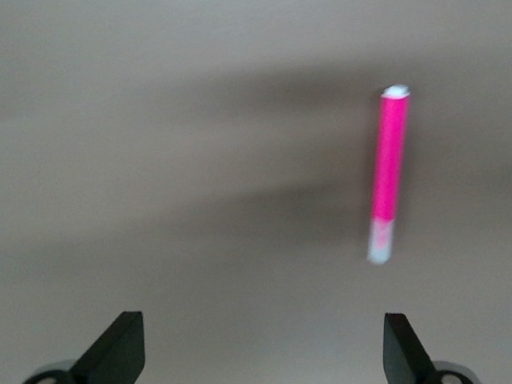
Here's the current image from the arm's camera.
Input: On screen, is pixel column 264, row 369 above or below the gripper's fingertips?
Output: In the picture, pixel column 264, row 369 is below the gripper's fingertips.
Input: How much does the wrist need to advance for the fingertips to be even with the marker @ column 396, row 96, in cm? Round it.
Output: Roughly 11 centimeters ahead of the tips.
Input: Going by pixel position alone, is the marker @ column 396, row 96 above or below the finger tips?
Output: In the image, the marker @ column 396, row 96 is above the finger tips.
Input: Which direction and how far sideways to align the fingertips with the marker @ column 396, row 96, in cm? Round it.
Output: Something like 8 centimeters right.
